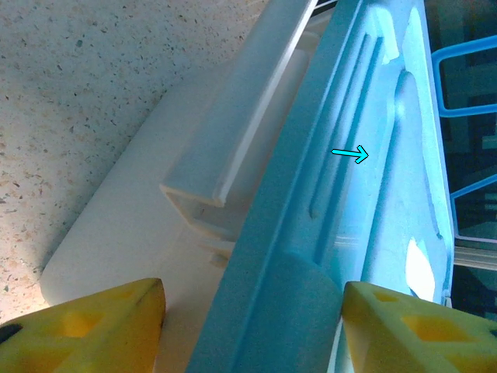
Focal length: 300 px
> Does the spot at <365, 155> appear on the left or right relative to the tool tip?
right
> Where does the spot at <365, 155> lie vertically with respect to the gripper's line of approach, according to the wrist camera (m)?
0.036 metres up
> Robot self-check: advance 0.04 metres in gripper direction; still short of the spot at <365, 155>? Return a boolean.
false
